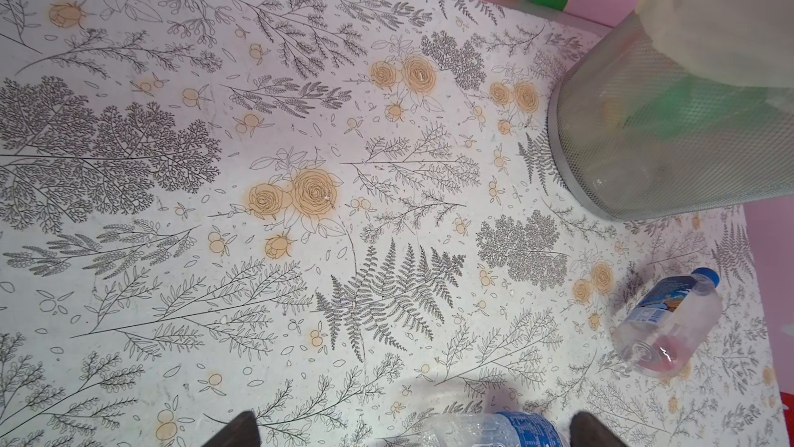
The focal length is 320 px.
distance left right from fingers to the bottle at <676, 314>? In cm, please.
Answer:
That's 29.8 cm right.
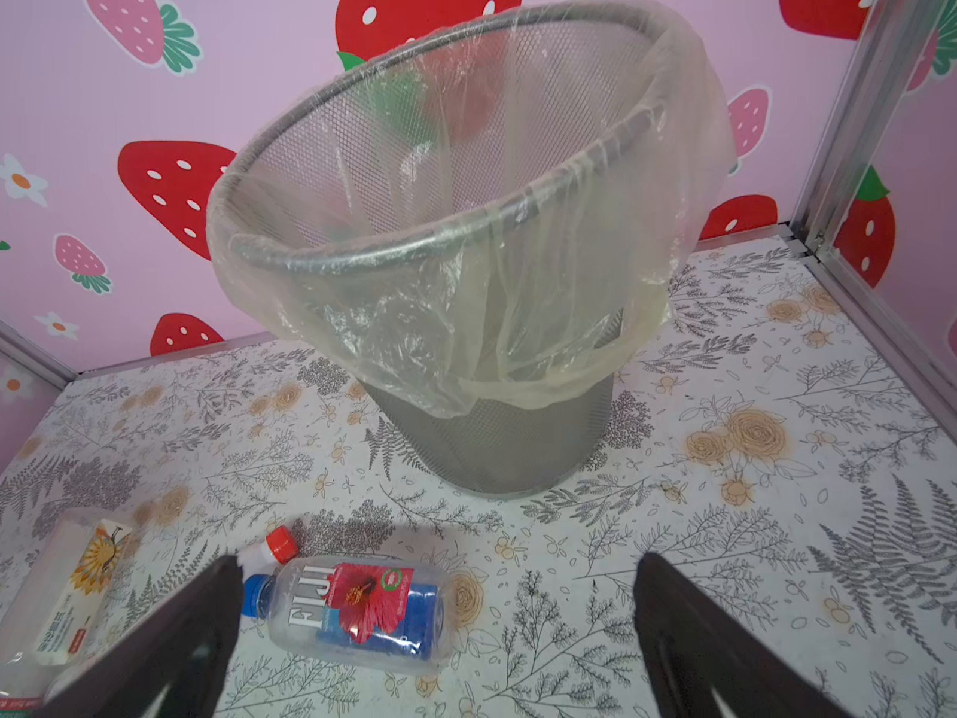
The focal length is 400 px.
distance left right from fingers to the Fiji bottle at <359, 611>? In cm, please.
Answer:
That's 5.8 cm left.
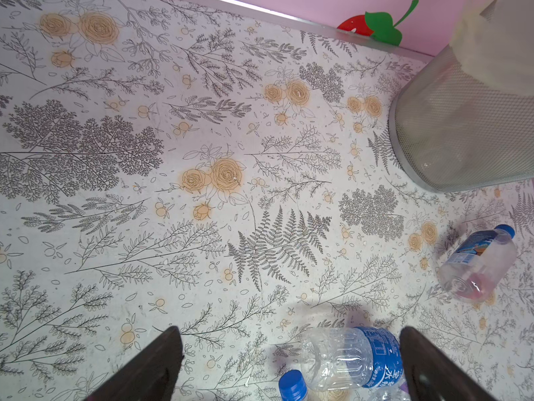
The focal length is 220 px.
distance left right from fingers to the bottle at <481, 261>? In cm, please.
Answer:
That's 29.8 cm right.
